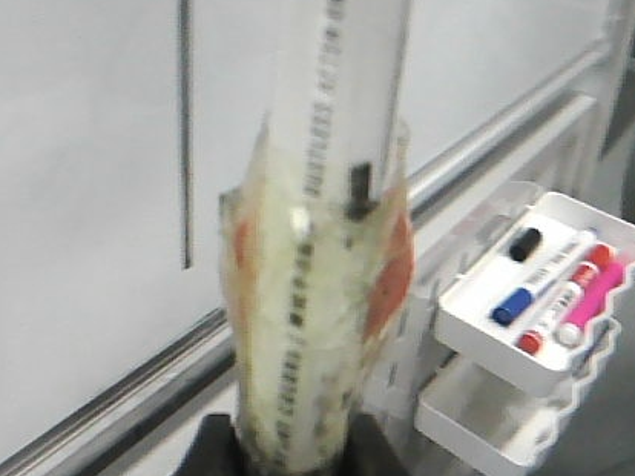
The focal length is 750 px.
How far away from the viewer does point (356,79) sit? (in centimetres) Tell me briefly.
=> 8.2 cm, roughly.
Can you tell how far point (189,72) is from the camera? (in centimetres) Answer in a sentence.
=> The depth is 20.1 cm.
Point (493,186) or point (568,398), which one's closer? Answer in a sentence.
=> Point (493,186) is closest.
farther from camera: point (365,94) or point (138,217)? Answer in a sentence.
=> Point (138,217) sits farther back.
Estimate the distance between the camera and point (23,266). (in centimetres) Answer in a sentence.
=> The camera is 17.8 cm from point (23,266).
